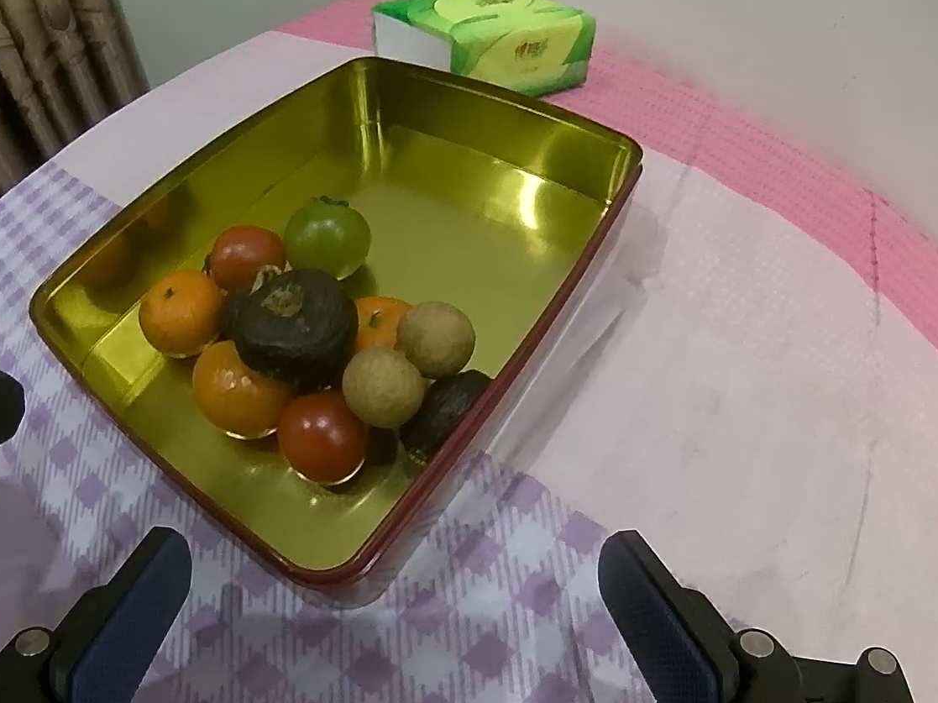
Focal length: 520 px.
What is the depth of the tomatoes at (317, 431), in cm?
17.2
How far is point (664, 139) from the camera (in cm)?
29.4
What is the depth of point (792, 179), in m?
0.274
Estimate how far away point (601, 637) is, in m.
0.148
